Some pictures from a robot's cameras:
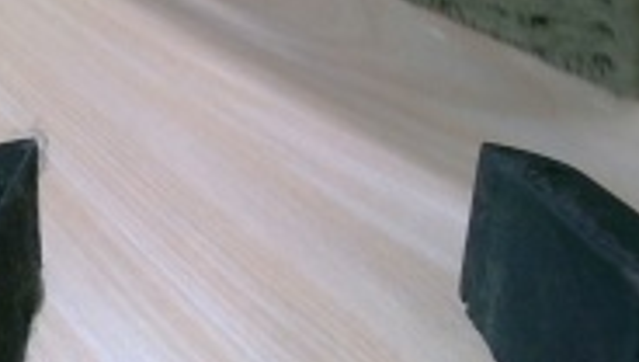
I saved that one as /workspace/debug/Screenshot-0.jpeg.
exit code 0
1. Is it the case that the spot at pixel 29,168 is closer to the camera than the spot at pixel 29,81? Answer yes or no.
yes
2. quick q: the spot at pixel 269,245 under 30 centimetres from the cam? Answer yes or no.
yes
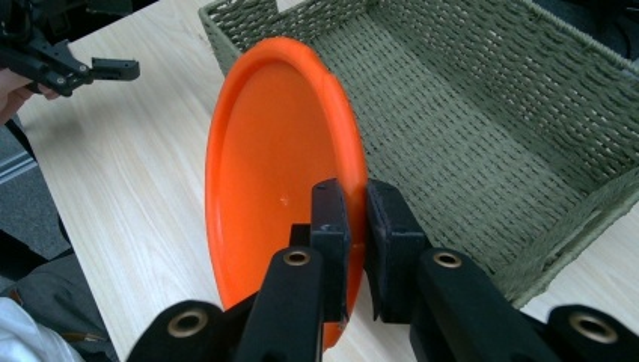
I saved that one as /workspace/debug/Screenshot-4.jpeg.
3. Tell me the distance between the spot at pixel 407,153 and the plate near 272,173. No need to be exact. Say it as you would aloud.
twenty-two centimetres
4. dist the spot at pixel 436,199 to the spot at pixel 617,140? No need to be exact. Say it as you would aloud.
eighteen centimetres
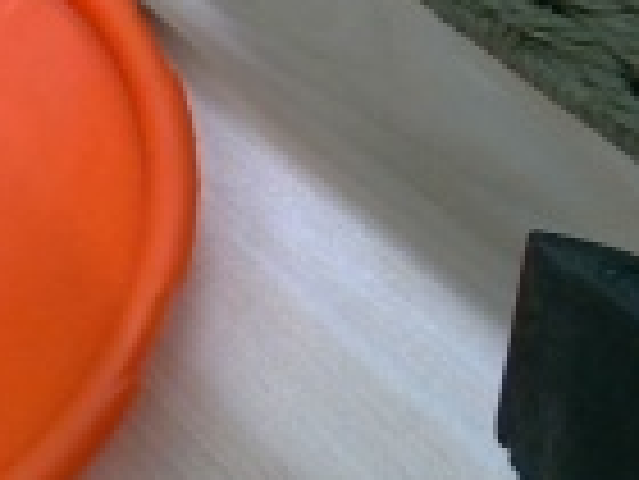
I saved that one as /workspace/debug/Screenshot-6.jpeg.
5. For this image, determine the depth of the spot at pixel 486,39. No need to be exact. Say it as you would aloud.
twenty centimetres
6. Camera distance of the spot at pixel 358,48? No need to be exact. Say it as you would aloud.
twenty-one centimetres
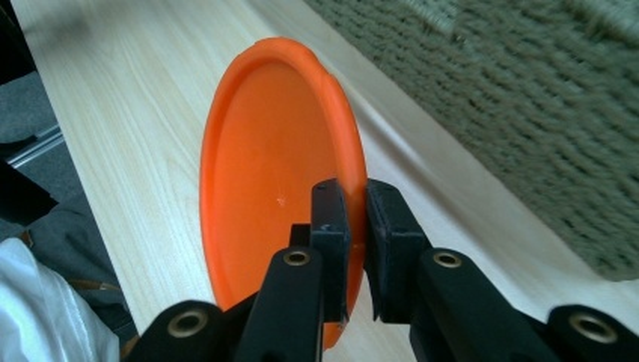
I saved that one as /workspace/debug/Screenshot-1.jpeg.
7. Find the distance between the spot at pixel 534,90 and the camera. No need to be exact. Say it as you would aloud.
fifteen centimetres
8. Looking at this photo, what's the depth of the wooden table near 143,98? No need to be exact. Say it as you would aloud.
twenty-nine centimetres
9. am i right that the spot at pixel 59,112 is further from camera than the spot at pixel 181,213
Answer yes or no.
yes
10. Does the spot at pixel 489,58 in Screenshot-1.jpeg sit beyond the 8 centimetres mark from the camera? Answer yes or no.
yes
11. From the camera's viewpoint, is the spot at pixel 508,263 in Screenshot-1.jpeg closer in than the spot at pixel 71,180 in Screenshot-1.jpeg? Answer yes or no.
yes
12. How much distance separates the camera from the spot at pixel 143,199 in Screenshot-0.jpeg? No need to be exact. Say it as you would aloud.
twenty-four centimetres
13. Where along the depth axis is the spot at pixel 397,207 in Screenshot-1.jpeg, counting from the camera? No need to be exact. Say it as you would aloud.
eight centimetres
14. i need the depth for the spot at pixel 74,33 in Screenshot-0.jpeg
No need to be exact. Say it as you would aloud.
twenty-nine centimetres
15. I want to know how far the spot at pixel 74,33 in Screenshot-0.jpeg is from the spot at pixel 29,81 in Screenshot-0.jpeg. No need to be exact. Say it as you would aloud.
three centimetres
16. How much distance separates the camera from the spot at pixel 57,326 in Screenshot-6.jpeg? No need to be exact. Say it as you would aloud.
seventeen centimetres
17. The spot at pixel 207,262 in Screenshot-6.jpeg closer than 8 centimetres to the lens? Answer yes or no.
no
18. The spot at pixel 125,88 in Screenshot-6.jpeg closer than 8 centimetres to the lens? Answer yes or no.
no
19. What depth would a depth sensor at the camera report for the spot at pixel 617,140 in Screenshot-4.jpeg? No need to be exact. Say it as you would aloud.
thirty-two centimetres
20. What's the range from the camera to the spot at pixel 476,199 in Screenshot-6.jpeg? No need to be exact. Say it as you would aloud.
nineteen centimetres
